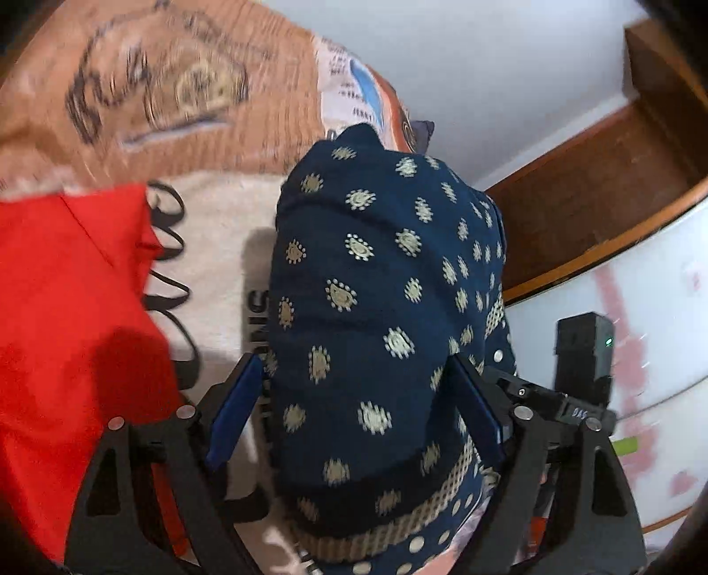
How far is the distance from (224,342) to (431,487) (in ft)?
0.42

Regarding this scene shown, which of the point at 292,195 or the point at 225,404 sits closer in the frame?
the point at 225,404

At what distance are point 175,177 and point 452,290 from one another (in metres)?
0.22

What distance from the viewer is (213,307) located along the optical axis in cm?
15.1

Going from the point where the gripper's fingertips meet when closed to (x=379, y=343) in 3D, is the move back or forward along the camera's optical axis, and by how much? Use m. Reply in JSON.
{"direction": "back", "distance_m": 0.036}

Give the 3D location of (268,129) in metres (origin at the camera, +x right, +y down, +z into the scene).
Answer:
(-0.082, -0.148, 0.218)

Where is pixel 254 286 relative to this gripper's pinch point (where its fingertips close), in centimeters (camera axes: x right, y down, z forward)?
(-6.4, -3.4, 3.6)

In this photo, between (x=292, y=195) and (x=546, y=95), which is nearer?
(x=292, y=195)

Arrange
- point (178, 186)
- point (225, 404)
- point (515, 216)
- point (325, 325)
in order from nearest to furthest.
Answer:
point (225, 404) → point (325, 325) → point (178, 186) → point (515, 216)

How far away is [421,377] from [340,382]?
0.099 ft

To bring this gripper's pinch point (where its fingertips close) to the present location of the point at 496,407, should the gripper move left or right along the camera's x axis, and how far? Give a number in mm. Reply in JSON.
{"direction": "right", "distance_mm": 45}

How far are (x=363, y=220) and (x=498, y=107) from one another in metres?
1.73

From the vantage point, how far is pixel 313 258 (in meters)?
0.11

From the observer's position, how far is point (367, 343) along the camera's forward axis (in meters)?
0.10

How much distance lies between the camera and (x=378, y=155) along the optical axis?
118 millimetres

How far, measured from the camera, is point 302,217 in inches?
4.59

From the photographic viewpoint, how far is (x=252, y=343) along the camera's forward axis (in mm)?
147

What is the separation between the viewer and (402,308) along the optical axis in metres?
0.10

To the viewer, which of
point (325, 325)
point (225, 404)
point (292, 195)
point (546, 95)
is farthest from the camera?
point (546, 95)

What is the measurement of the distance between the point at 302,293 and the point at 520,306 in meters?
1.31

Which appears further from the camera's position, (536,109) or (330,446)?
(536,109)

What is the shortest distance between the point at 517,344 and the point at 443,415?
1238mm

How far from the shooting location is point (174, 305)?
144 millimetres

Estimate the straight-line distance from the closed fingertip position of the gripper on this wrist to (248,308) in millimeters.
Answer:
74

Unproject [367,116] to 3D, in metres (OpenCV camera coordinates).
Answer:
(0.015, -0.211, 0.292)

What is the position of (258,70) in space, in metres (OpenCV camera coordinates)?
(-0.119, -0.266, 0.242)

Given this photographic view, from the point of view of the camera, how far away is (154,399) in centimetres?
9.9
